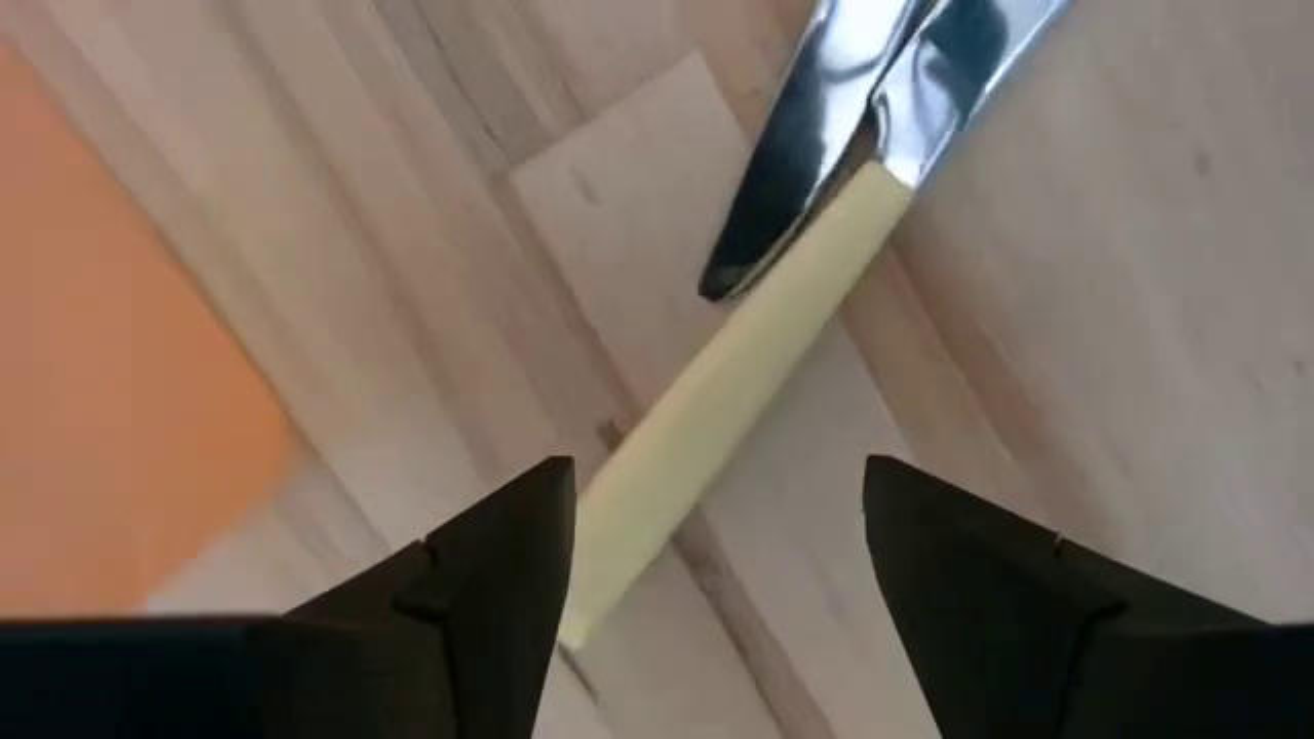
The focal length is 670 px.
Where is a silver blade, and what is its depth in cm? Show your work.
Pixel: (818, 79)
Edges: (770, 119), (839, 160)
Apparent size = √((839 − 770)² + (160 − 119)²) = 80 px
Real size ≈ 1.4 cm
Distance = focal length × real size ÷ apparent size = 670 × 1.4 ÷ 80 = 11.7 cm
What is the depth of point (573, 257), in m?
0.128
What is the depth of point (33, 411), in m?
0.155
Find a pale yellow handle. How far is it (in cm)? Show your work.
Pixel: (653, 479)
Edges: (682, 374), (750, 427)
Apparent size = √((750 − 682)² + (427 − 374)²) = 86 px
Real size ≈ 1.6 cm
Distance = focal length × real size ÷ apparent size = 670 × 1.6 ÷ 86 = 12.5 cm
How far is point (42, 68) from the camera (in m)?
0.131
